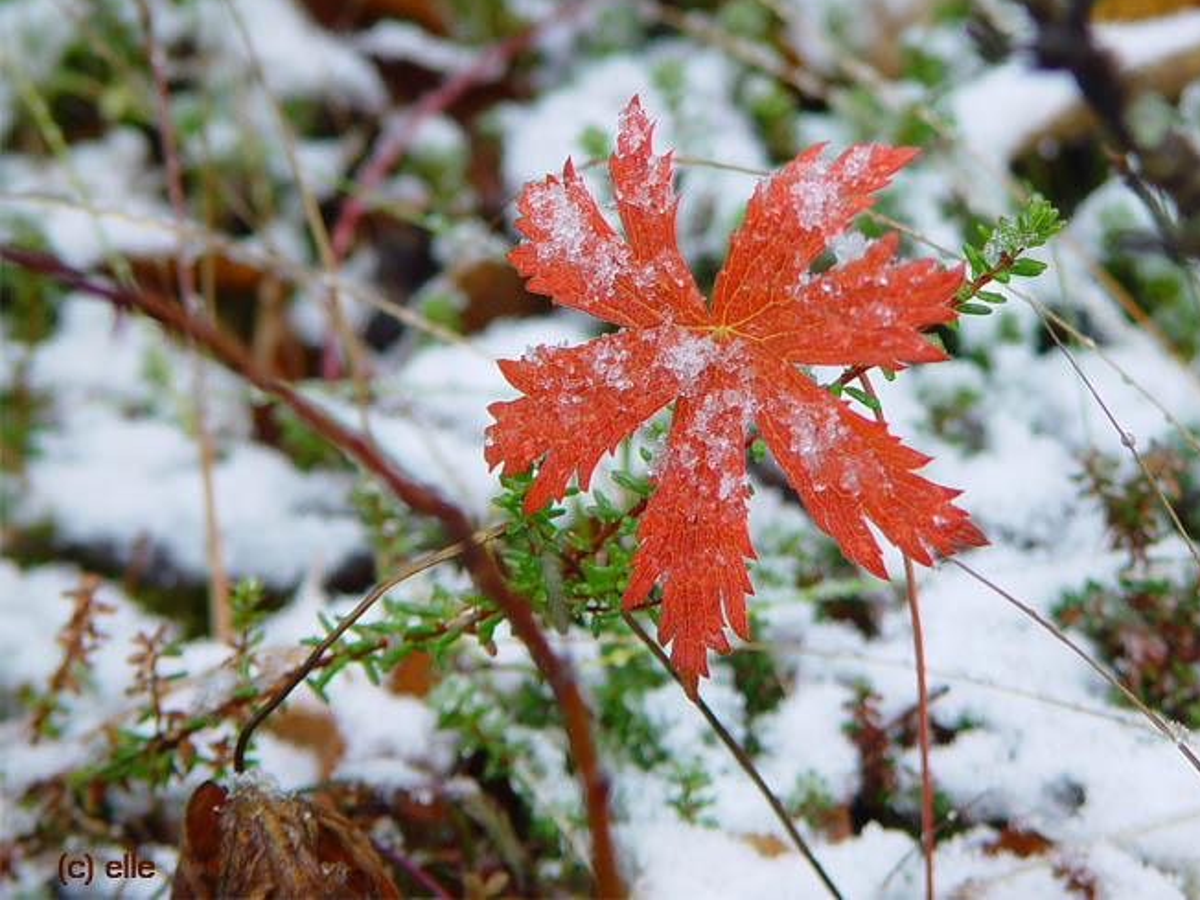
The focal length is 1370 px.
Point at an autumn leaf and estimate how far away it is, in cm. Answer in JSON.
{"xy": [724, 374], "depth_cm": 13.9}
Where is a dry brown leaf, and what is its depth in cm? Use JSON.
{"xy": [273, 847], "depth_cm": 14.2}
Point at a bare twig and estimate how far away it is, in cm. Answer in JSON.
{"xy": [1149, 715], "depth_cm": 13.9}
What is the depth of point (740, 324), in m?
0.140
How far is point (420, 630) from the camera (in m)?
0.152
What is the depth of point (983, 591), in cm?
19.3
